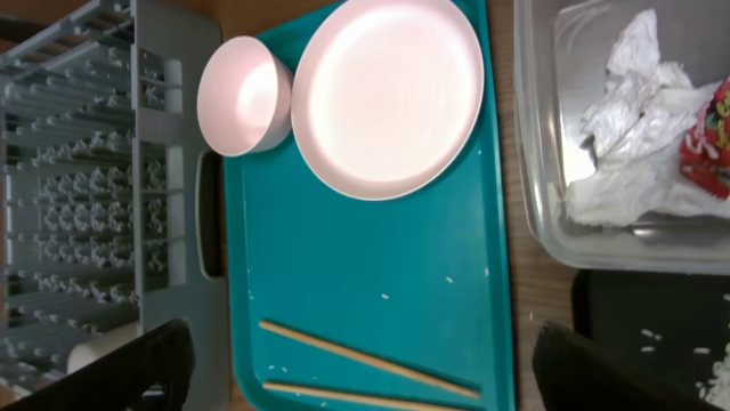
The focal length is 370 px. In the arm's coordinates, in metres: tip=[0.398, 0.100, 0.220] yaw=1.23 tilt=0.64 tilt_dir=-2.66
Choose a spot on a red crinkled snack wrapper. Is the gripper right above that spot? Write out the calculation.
Red crinkled snack wrapper: pixel (705, 146)
Going straight down, the gripper lands at: (499, 248)
Offset right in the picture ≈ 0.110 m
Offset up in the picture ≈ 0.067 m
Picture right, in the arm's axes = (cos(yaw), sin(yaw)) = (cos(1.23), sin(1.23)) = (0.334, 0.942)
Picture up, in the arm's axes = (-sin(yaw), cos(yaw)) = (-0.942, 0.334)
Move = offset right × picture right + offset up × picture up = 0.110 × (0.334, 0.942) + 0.067 × (-0.942, 0.334) = (-0.026, 0.126) m
Target = tip + move = (0.398, 0.100) + (-0.026, 0.126) = (0.372, 0.226) m
Length of the move = √((-0.026)² + 0.126²) = 0.129 m
Lined up (within 0.02 m)? 0.129 ≥ 0.02, so no
